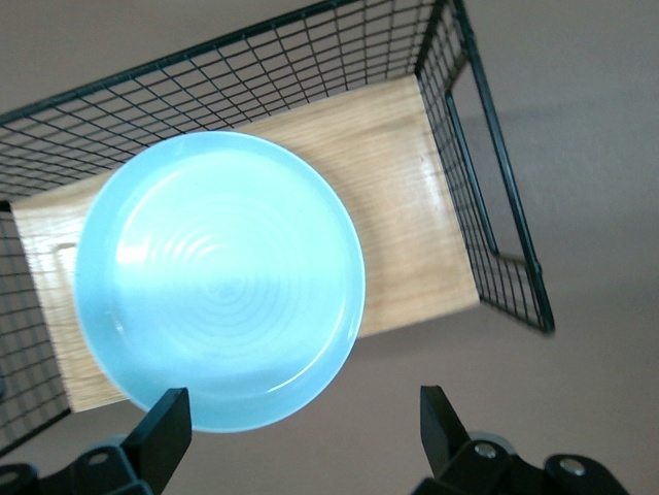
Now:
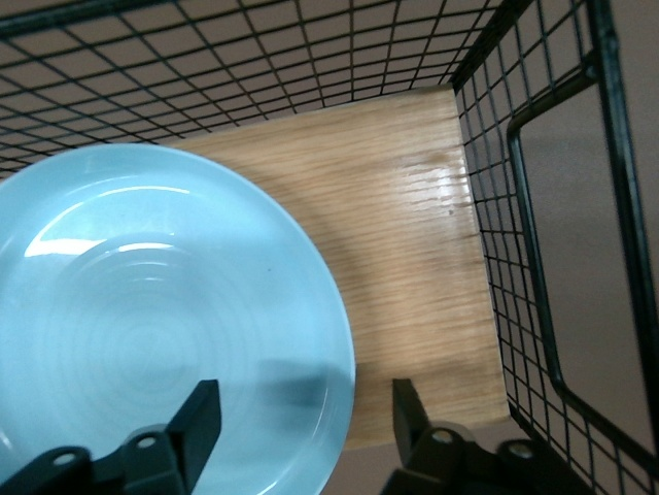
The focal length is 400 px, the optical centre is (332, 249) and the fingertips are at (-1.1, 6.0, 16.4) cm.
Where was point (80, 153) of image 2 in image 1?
[174, 141]
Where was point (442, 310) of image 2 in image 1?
[422, 228]
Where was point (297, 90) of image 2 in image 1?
[308, 85]
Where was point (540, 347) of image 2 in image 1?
[485, 236]
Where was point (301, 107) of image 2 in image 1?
[312, 98]
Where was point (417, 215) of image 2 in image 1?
[398, 163]
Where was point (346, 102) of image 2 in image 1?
[342, 91]
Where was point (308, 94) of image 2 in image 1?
[316, 88]
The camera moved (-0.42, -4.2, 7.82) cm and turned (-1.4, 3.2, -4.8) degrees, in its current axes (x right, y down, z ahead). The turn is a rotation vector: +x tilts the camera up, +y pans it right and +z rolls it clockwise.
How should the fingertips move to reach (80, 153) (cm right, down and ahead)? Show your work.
Same point in image 1: (174, 141)
Lens distortion: small
Corrected for the turn = (174, 141) rotated by (1.4, -3.2, 4.8) degrees = (157, 114)
Disparity in x = 157 − 80 = 77 px
Pixels from centre = 157 − 332 = -175 px
Depth = (focal length × move right − pixels from centre × move ahead) / disparity = (400 × (-0.42) − (-175) × 7.82) / 77 = (-168 − (-1368.5)) / 77 = 1200.5 / 77 = 15.6 cm
Right of the camera = (x − centre x) × depth / focal length = (80 − 332) × 15.6 / 400 = -9.8 cm
Down from the camera = (y − centre y) × depth / focal length = (153 − 249) × 15.6 / 400 = -3.7 cm
Offset = (right, down, depth) − fingertips = (-9.8, -3.7, 15.6) − (-1.1, 6.0, 16.4) = (-8.7, -9.7, -0.8) cm
Is that point where the fingertips would close? no
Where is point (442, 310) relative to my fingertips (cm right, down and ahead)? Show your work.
Same point in image 1: (422, 228)
Lens distortion: small
Corrected for the turn = (422, 228) rotated by (1.4, -3.2, 4.8) degrees = (401, 225)
Disparity in y = 225 − 310 = -85 px
Pixels from centre = 225 − 249 = -24 px
Depth = (focal length × move down − pixels from centre × move ahead) / disparity = (400 × (-4.2) − (-24) × 7.82) / (-85) = (-1680 − (-187.68)) / (-85) = -1492.32 / (-85) = 17.6 cm
Right of the camera = (x − centre x) × depth / focal length = (442 − 332) × 17.6 / 400 = 4.8 cm
Down from the camera = (y − centre y) × depth / focal length = (310 − 249) × 17.6 / 400 = 2.7 cm
Offset = (right, down, depth) − fingertips = (4.8, 2.7, 17.6) − (-1.1, 6.0, 16.4) = (5.9, -3.3, 1.2) cm
Is that point where the fingertips would close? no
